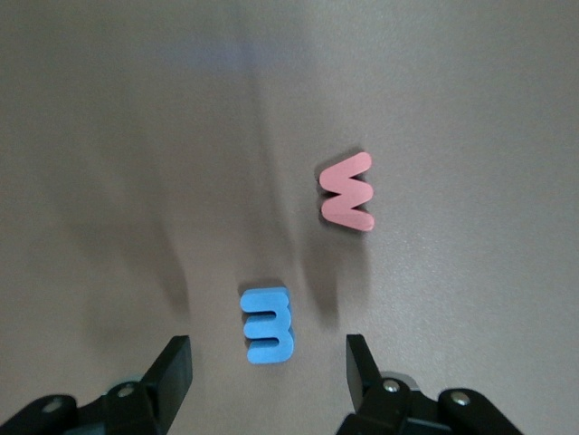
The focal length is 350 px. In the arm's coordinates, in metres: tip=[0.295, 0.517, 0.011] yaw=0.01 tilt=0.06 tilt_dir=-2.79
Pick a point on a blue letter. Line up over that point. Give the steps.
Blue letter: at (269, 324)
Spot straight below the gripper: (270, 335)
Error right in the picture ≈ 0.000 m
Error up in the picture ≈ 0.005 m
Picture right, in the arm's axes = (cos(yaw), sin(yaw)) = (cos(0.01), sin(0.01)) = (1.000, 0.010)
Picture up, in the arm's axes = (-sin(yaw), cos(yaw)) = (-0.010, 1.000)
Move = error right × picture right + error up × picture up = 0.000 × (1.000, 0.010) + 0.005 × (-0.010, 1.000) = (0.000, 0.005) m
New position = tip + move = (0.295, 0.517) + (0.000, 0.005) = (0.295, 0.522) m
Distance to move = √(0.000² + 0.005²) = 0.005 m
Lined up before the move (within 0.02 m)? 0.005 < 0.02, so yes
